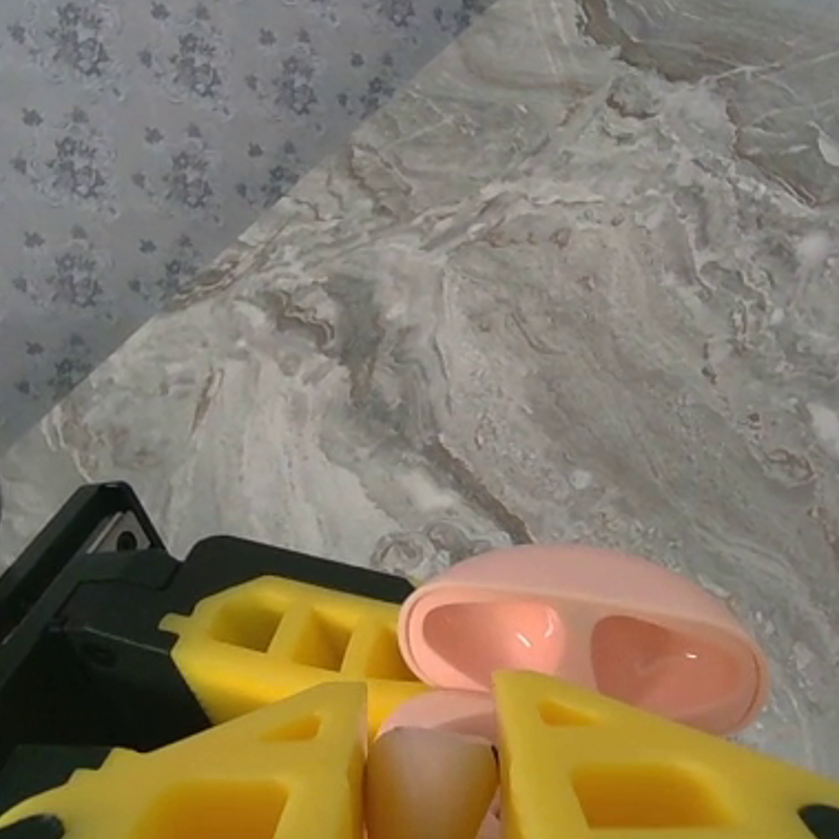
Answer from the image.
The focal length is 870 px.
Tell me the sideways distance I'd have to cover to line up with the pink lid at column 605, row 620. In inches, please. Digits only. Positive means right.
+0.9

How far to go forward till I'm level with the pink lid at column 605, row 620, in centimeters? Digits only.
1.7

